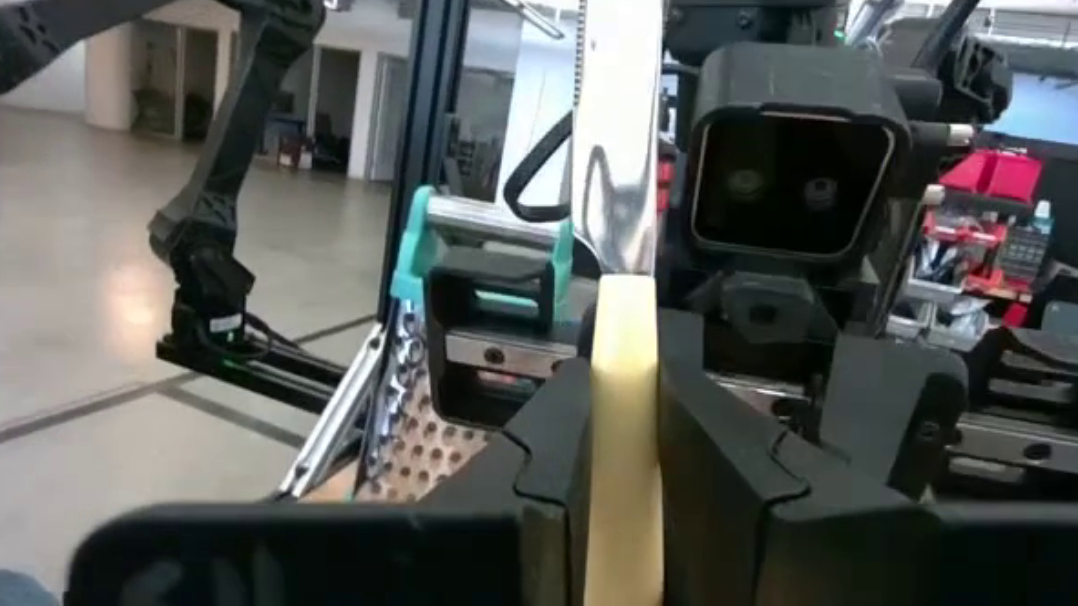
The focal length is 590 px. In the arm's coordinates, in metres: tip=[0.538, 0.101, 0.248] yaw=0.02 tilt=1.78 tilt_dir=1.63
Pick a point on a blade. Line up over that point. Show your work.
Blade: at (613, 132)
Going straight down, the gripper lands at: (621, 381)
Gap right in the image ≈ -0.011 m
Gap up in the image ≈ -0.005 m (as if seen from straight overhead; perspective puts the point's pixel above the landing spot)
Image right, in the arm's axes = (cos(yaw), sin(yaw)) = (cos(0.02), sin(0.02)) = (1.000, 0.020)
Image up, in the arm's axes = (-sin(yaw), cos(yaw)) = (-0.020, 1.000)
Move = gap right * image right + gap up * image up = -0.011 * (1.000, 0.020) + (-0.005) * (-0.020, 1.000) = (-0.011, -0.005) m
Target = tip + move = (0.538, 0.101) + (-0.011, -0.005) = (0.527, 0.096) m
Distance to move = sqrt((-0.011)^2 + (-0.005)^2) = 0.012 m
Already lined up (within 0.02 m)? 0.012 < 0.02, so yes
